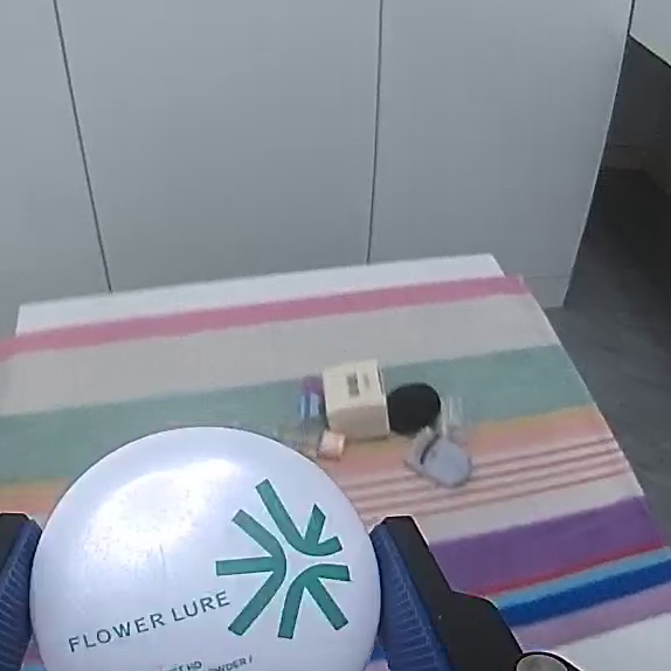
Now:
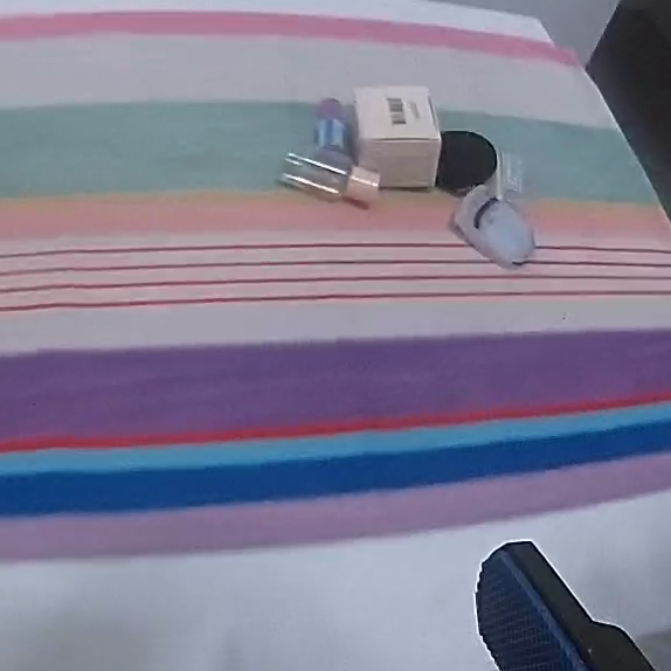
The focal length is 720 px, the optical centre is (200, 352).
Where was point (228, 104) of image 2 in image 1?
[233, 389]
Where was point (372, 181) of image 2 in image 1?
[338, 441]
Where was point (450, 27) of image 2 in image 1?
[411, 284]
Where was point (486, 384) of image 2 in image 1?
hidden
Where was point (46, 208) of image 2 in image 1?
hidden
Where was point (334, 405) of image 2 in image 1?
hidden
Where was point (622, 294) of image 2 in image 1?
[550, 489]
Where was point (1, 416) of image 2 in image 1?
hidden
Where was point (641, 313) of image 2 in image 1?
[567, 502]
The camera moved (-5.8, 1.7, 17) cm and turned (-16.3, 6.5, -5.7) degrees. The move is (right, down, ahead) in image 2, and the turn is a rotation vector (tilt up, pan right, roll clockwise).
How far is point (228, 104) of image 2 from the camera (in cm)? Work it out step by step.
Same point in image 1: (233, 389)
Lens distortion: too large to triangulate
Estimated depth ≈ 47.6 cm
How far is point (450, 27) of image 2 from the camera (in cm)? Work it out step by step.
Same point in image 1: (411, 284)
Lens distortion: too large to triangulate
Estimated depth ≈ 55.5 cm
